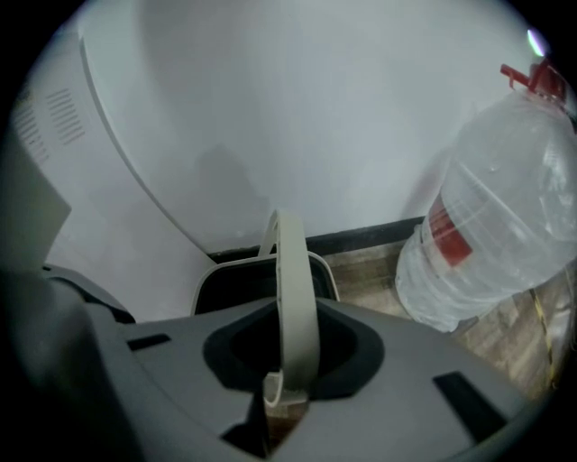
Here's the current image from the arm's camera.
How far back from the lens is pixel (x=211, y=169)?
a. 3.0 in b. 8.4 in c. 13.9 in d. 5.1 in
b
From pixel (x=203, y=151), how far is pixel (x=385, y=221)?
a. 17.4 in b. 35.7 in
a
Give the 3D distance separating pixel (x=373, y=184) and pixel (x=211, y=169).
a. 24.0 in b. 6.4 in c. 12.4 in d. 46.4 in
c
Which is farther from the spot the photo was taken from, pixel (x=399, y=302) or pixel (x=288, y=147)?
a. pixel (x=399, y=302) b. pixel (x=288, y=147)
a
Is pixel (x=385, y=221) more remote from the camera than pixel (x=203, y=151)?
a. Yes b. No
a
